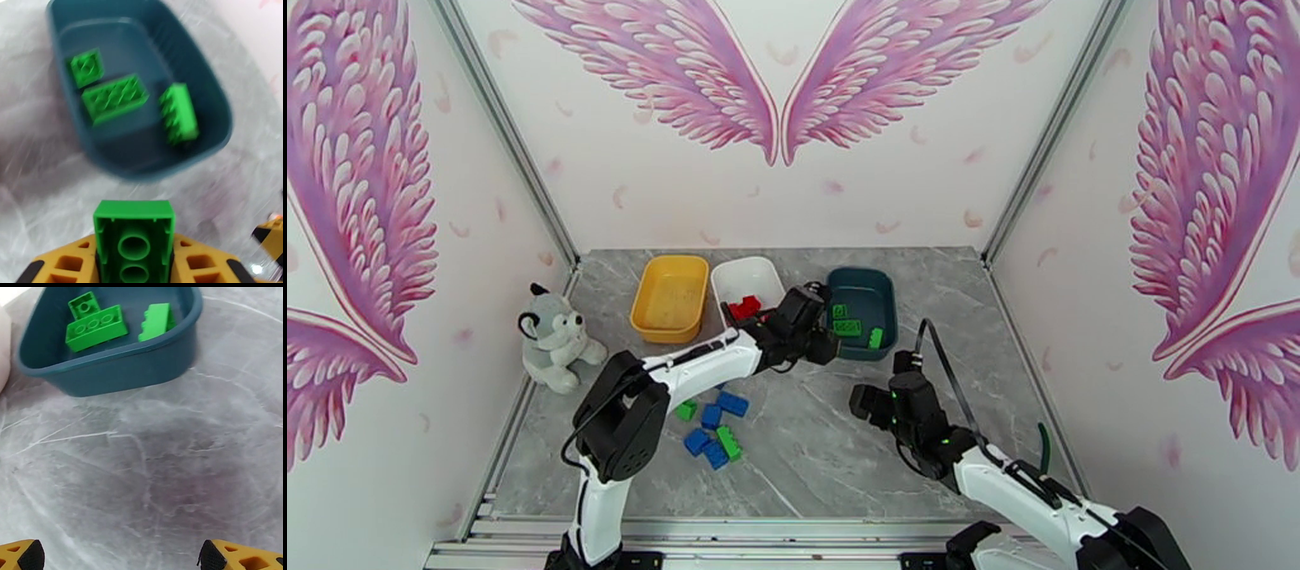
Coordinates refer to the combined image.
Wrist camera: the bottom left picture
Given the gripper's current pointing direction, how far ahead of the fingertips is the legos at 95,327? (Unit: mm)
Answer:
Approximately 180 mm.
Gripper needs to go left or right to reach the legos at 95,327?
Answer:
It's left for the legos at 95,327.
